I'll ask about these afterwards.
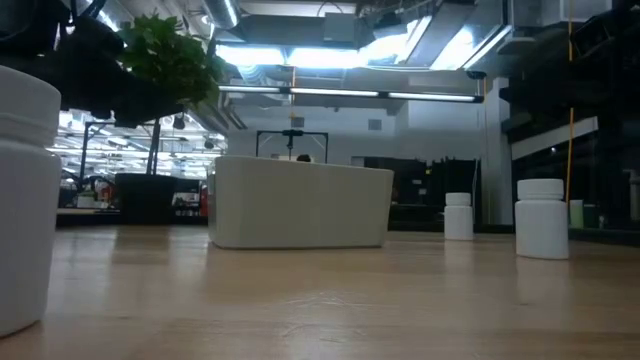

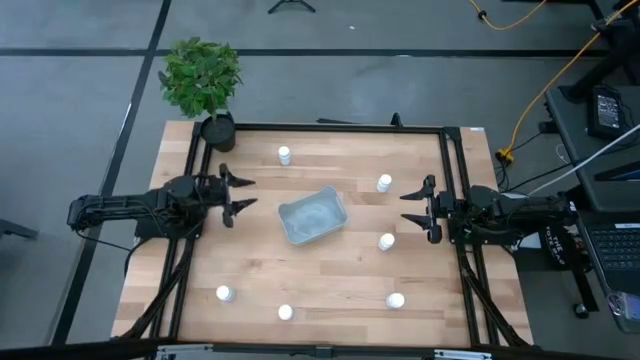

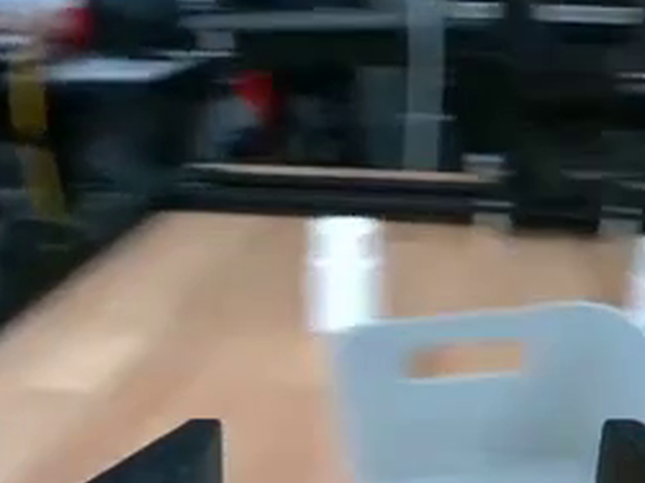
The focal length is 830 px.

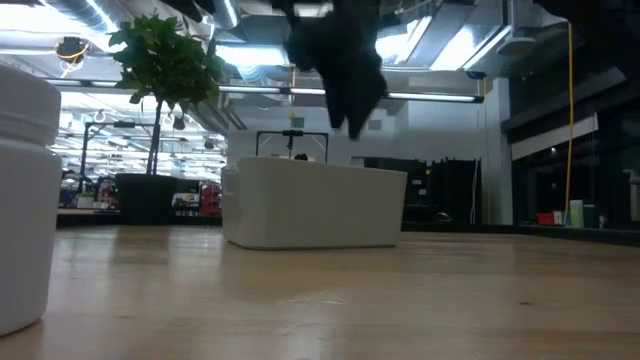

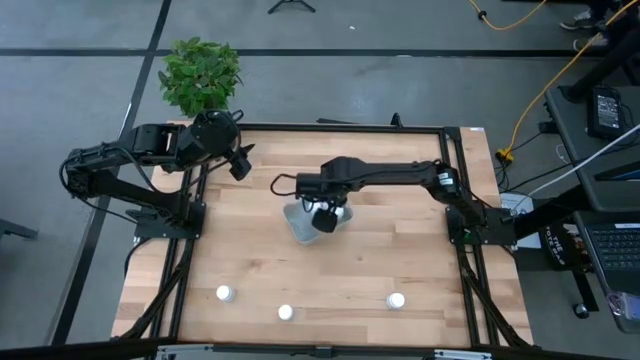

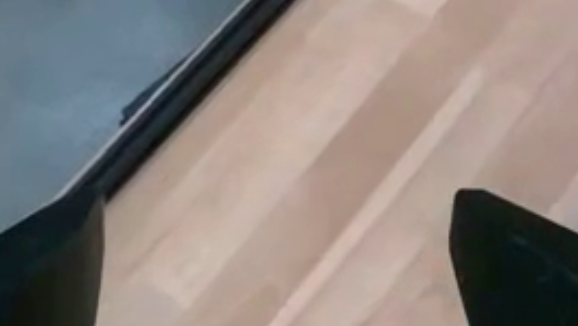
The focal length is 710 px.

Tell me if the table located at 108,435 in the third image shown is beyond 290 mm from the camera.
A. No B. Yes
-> B
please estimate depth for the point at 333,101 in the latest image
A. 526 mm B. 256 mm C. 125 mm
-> A
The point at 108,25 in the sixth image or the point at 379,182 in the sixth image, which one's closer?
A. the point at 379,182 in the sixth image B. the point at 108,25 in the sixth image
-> A
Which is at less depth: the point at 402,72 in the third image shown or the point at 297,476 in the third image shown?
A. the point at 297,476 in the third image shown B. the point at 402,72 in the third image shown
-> A
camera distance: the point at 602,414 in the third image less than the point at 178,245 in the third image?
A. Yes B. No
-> A
